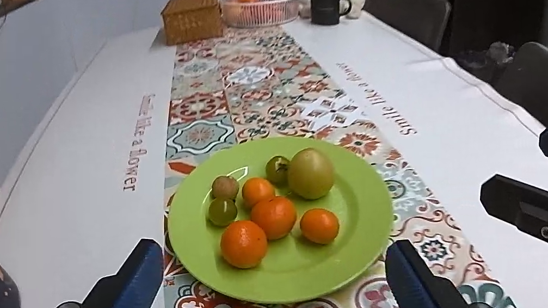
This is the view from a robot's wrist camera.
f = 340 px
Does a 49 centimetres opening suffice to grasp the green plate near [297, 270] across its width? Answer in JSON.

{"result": true}

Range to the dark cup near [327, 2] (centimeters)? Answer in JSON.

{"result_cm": 84.5}

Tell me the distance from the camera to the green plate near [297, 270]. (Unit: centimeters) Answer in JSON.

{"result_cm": 26.8}

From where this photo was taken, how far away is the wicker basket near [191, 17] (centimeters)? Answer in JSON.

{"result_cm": 81.1}

